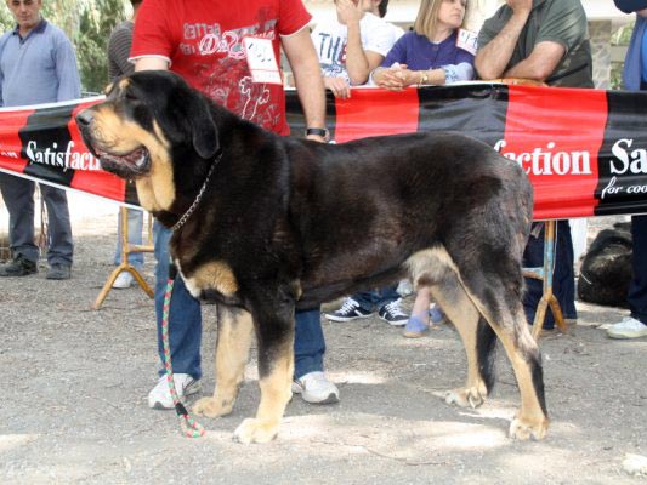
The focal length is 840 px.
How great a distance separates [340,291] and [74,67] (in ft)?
17.3

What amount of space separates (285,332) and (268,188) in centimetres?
66

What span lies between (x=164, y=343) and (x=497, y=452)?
168 centimetres

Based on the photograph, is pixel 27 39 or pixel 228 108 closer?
pixel 228 108

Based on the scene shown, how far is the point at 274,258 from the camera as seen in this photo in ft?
12.4

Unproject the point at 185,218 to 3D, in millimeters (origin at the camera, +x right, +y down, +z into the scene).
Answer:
(-632, -108, 3842)

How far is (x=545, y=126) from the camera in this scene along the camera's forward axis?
573 cm

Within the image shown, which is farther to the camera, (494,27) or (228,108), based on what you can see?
(494,27)

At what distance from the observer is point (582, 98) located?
5639mm

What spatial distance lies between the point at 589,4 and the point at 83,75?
66.3ft

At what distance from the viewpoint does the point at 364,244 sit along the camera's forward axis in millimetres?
3974

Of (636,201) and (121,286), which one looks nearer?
(636,201)

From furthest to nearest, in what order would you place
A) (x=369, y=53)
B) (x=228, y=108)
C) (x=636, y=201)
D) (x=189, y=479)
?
(x=369, y=53), (x=636, y=201), (x=228, y=108), (x=189, y=479)

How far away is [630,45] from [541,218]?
1.39 metres

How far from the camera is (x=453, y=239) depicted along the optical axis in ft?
12.8

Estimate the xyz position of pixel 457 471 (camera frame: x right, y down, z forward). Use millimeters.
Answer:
(557, 955, 3511)

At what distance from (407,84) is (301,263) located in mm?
2468

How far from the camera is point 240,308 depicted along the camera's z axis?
4055 millimetres

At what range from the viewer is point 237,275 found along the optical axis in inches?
148

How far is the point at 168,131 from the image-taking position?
3668 mm

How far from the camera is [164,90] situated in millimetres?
3645

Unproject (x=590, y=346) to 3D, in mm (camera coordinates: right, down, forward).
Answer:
(1801, 700, 5671)

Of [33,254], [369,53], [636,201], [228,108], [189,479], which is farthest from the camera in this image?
[33,254]
